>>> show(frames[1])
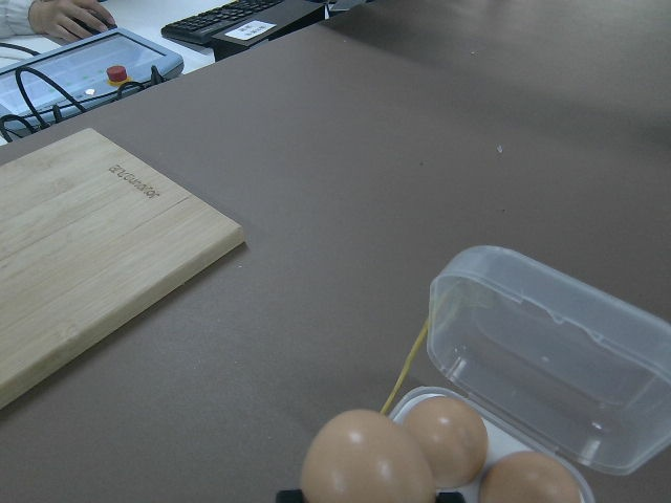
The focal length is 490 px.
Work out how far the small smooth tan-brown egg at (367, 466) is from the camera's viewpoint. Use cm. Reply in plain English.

The z-distance from the camera to the small smooth tan-brown egg at (367, 466) is 14.2 cm.

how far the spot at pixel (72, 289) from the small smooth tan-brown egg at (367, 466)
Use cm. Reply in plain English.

In the real scene, the spot at pixel (72, 289) and the small smooth tan-brown egg at (367, 466) are separated by 28.2 cm, point to point.

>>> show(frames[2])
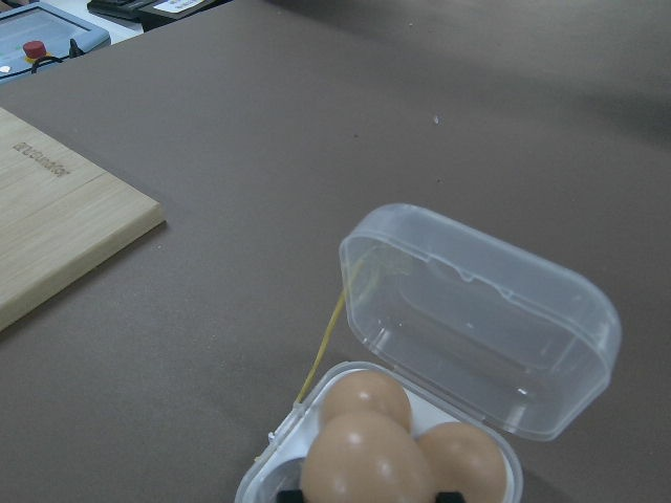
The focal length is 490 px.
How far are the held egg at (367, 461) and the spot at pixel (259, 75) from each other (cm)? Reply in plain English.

The estimated distance from the spot at pixel (259, 75) to the held egg at (367, 461) is 48.4 cm.

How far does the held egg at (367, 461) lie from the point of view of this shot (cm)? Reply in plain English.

The image puts the held egg at (367, 461) at a depth of 14.3 cm.

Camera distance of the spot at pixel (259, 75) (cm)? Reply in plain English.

From where the picture was taken, the spot at pixel (259, 75) is about 54.1 cm away.

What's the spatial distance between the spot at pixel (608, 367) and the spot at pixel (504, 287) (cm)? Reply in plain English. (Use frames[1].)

In the real scene, the spot at pixel (608, 367) and the spot at pixel (504, 287) are separated by 6.7 cm, point to point.

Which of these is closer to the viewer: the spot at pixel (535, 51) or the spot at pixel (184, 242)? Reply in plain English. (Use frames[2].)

Looking at the spot at pixel (535, 51) and the spot at pixel (184, 242), what sits nearer the lens is the spot at pixel (184, 242).

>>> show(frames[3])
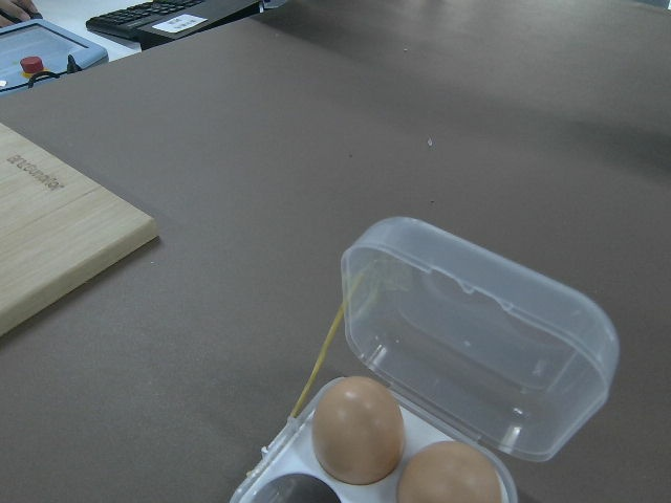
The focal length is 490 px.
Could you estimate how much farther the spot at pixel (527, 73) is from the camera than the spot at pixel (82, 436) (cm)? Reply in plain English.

The difference in camera distance, the spot at pixel (527, 73) minus the spot at pixel (82, 436), is 37.8 cm.

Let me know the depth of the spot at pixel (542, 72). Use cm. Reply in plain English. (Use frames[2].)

The depth of the spot at pixel (542, 72) is 56.3 cm.

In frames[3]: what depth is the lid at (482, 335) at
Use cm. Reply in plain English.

From where the picture was taken, the lid at (482, 335) is about 22.2 cm away.

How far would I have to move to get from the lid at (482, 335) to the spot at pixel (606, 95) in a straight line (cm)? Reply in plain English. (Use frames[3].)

In the real scene, the lid at (482, 335) and the spot at pixel (606, 95) are separated by 51.3 cm, point to point.

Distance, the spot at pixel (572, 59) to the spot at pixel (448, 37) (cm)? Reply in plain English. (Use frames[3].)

Straight-line distance, the spot at pixel (572, 59) to the spot at pixel (448, 37): 17.6 cm.

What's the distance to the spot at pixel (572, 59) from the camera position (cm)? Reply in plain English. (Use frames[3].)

Relative to the camera, the spot at pixel (572, 59) sits at a depth of 67.7 cm.

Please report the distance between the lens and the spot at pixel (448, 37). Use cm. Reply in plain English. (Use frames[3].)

Along the camera's viewing axis, the spot at pixel (448, 37) is 71.6 cm out.

